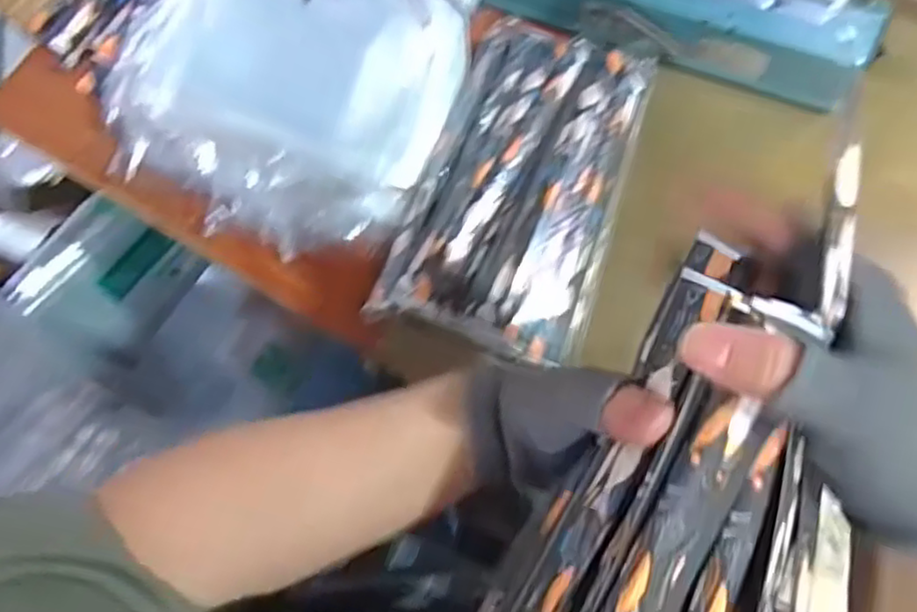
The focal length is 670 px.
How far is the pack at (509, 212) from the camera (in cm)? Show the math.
Edge pixels: (568, 35), (473, 343)
Real span ≈ 23.9 cm
Span in the image = sqrt((568 - 473)^2 + (343 - 35)^2) = 322 px
Distance = focal length * real span / span in the image = 670 * 23.9 / 322 = 49.7 cm
